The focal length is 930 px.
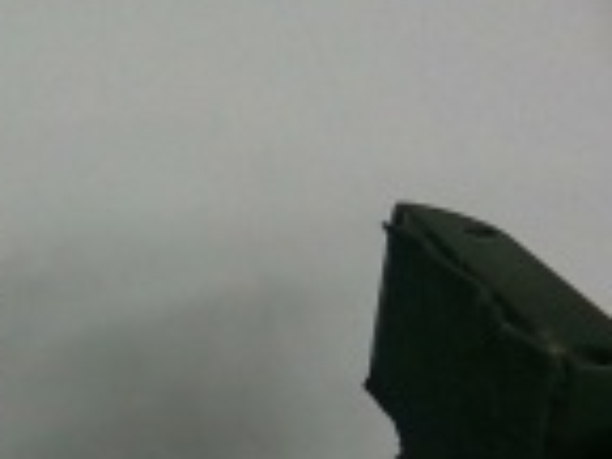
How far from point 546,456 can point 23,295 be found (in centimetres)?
7.9

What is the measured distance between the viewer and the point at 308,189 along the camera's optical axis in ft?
0.50

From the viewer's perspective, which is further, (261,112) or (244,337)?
(261,112)

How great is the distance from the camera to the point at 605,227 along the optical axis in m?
0.16

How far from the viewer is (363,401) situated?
135 mm

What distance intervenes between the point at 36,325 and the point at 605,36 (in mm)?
122

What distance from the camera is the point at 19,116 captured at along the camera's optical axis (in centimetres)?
14.7

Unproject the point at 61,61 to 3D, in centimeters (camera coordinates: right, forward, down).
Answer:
(-4.2, 15.5, -2.9)

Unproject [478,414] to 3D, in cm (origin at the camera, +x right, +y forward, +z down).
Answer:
(1.4, 8.6, 1.6)

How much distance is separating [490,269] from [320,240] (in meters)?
0.06

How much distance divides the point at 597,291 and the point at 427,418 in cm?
6.9

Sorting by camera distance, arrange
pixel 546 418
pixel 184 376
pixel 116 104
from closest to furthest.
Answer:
1. pixel 546 418
2. pixel 184 376
3. pixel 116 104

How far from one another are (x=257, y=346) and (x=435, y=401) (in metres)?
0.05

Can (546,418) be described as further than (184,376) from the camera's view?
No

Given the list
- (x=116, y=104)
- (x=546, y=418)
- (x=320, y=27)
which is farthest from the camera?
(x=320, y=27)

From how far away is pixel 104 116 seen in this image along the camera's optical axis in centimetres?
15.1

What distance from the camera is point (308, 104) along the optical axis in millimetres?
163

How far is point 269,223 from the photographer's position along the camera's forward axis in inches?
5.80

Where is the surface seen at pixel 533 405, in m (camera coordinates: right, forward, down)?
(0.017, 0.078, 0.014)

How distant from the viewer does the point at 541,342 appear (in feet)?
0.26

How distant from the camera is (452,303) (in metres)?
0.09

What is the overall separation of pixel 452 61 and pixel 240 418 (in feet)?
0.27

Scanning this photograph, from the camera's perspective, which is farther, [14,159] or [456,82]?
[456,82]
